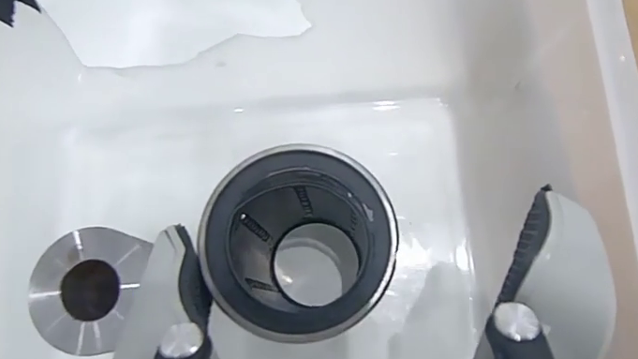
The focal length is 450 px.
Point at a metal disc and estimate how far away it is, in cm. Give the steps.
Position in the image: (81, 294)
Edge pixels: (60, 349), (103, 227)
Size in the image = √((103 - 60)² + (349 - 227)²) = 129 px
True size ≈ 3.7 cm
Distance = focal length · true size / size in the image = 450 · 3.7 / 129 = 12.9 cm
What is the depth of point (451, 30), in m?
0.158
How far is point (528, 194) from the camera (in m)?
0.141
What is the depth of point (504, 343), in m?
0.083
